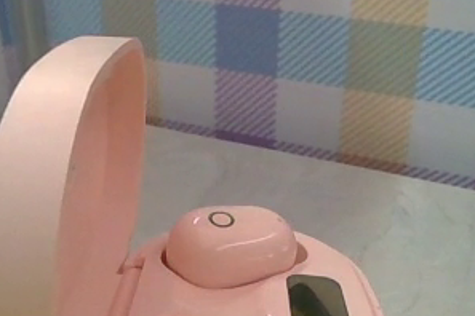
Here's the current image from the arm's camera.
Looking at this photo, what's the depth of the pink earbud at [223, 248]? ~9.4 cm
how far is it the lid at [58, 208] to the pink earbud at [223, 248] ~4.0 cm
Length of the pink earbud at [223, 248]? ~2.0 cm
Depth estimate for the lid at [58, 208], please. ~5.8 cm
